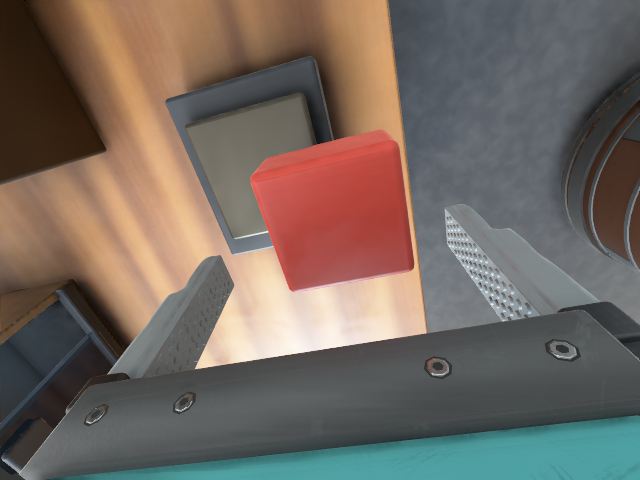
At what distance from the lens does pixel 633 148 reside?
68.9cm

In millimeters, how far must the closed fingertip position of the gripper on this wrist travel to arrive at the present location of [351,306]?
79

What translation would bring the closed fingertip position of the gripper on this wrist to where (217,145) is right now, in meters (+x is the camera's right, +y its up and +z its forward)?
(-0.052, 0.048, -0.014)

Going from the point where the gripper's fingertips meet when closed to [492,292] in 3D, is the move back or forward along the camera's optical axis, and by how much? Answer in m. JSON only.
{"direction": "back", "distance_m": 0.049}

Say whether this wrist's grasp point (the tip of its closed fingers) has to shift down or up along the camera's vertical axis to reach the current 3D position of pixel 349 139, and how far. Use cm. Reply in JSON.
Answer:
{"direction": "up", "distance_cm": 3.0}

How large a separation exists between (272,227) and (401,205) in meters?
0.03

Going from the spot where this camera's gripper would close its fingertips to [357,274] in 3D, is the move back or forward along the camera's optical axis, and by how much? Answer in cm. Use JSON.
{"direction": "back", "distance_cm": 7.4}

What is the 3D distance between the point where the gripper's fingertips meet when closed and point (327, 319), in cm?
8.9

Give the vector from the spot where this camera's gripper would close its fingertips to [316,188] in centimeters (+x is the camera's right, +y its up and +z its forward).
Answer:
(-0.6, 1.6, -8.4)

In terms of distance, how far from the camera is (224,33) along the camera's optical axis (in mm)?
144

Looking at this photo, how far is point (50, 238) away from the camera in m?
0.20

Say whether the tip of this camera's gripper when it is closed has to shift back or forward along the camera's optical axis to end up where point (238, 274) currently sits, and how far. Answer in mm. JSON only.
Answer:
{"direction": "forward", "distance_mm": 56}

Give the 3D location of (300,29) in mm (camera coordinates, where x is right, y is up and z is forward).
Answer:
(-9, 98, 142)

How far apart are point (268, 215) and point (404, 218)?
0.104ft

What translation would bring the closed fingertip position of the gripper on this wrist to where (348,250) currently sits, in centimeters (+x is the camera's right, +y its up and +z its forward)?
(0.1, 0.2, -7.7)

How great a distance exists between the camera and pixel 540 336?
0.182ft

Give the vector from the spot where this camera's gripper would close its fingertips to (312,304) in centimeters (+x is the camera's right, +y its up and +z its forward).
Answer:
(-1.1, -4.1, 6.5)

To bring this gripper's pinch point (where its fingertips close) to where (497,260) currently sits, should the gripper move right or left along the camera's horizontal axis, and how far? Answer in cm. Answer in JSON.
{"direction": "right", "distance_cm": 5.1}

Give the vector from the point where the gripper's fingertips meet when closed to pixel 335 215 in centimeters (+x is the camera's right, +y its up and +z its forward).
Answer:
(-0.2, 1.0, -8.2)

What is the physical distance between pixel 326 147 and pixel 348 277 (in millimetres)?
33
